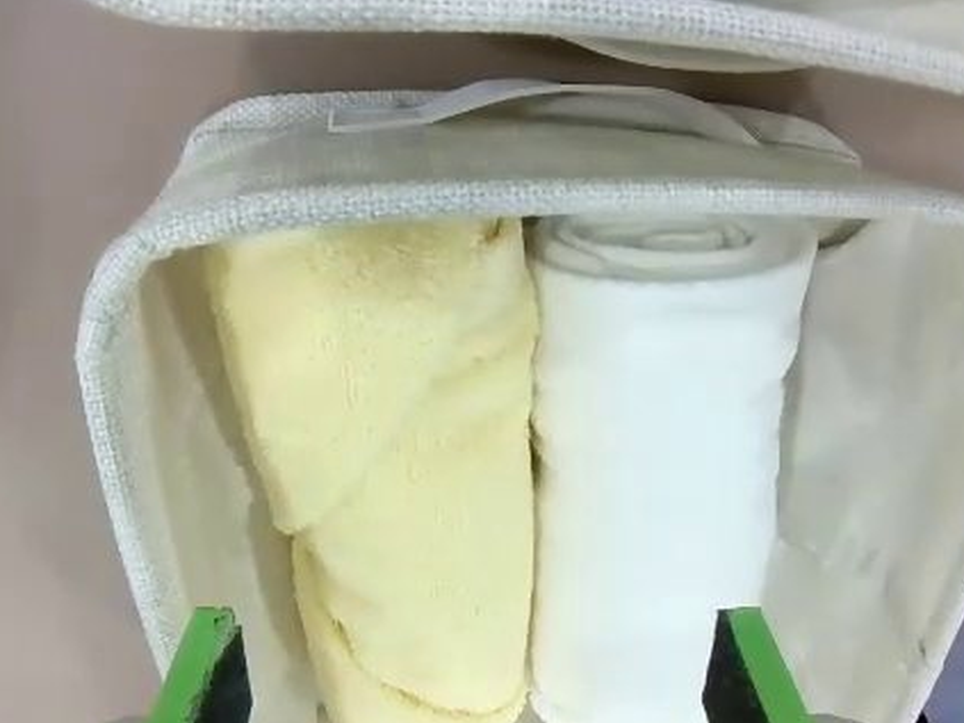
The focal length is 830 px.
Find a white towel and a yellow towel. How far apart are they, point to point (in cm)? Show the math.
White towel: at (673, 318), depth: about 19.2 cm
Yellow towel: at (379, 340), depth: about 17.2 cm
Difference in the image plane: about 6.7 cm
Depth difference = 19.2 - 17.2 = 2.0 cm
Straight-line distance = sqrt(difference in the image plane^2 + depth difference^2) = sqrt(6.7^2 + 2.0^2) = 7.0 cm
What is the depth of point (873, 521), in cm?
26.5
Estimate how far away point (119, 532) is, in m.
0.15
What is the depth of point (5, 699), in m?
0.34
